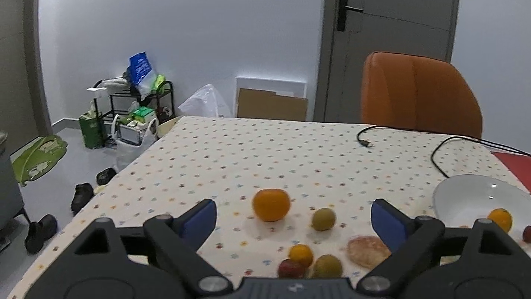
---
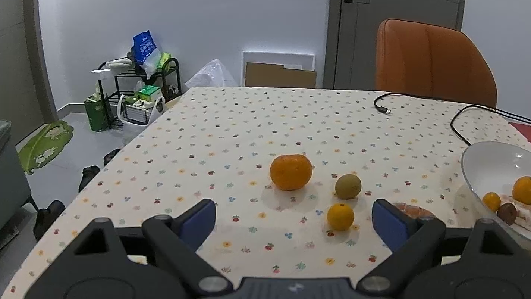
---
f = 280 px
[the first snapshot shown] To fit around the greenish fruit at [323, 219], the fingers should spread 28 millimetres.
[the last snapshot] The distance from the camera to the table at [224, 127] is 412 millimetres.
